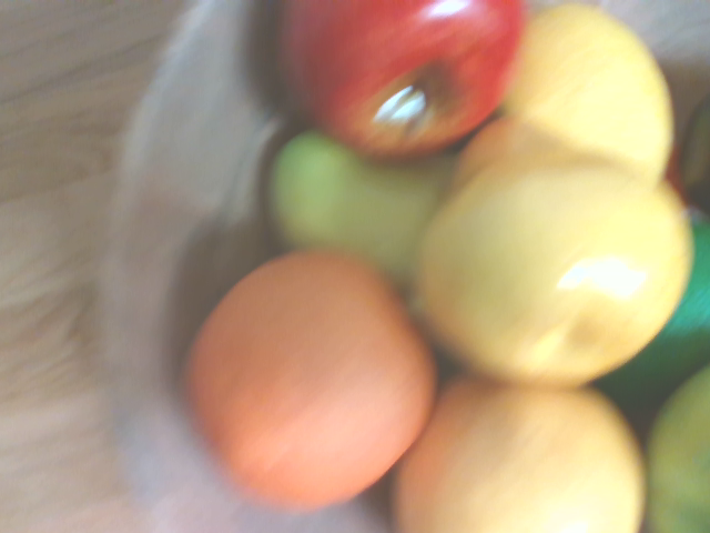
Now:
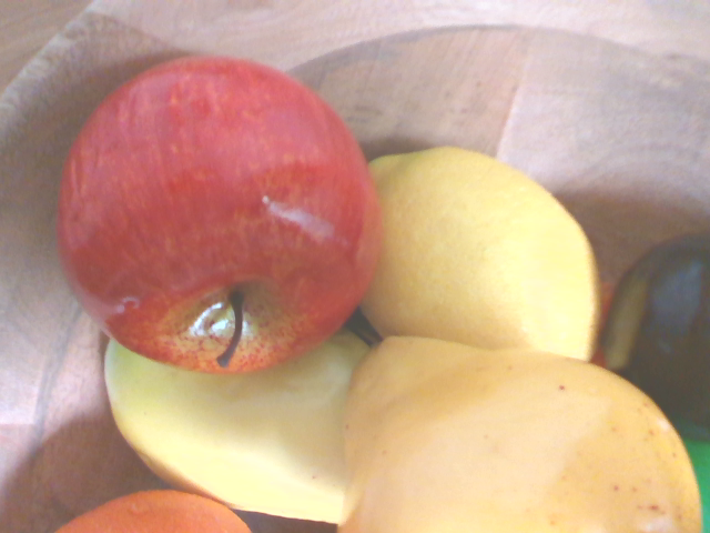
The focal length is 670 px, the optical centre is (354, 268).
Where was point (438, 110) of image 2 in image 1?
out of view
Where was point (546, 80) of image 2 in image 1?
out of view
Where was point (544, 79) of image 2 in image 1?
out of view
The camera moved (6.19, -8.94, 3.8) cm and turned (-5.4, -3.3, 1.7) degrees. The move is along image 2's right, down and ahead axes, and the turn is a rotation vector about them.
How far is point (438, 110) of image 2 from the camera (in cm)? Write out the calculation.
Match in image 1: out of view, so can't triangulate
Estimated depth ~ 20.5 cm
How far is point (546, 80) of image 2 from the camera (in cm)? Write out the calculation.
Match in image 1: out of view, so can't triangulate
Estimated depth ~ 20.3 cm
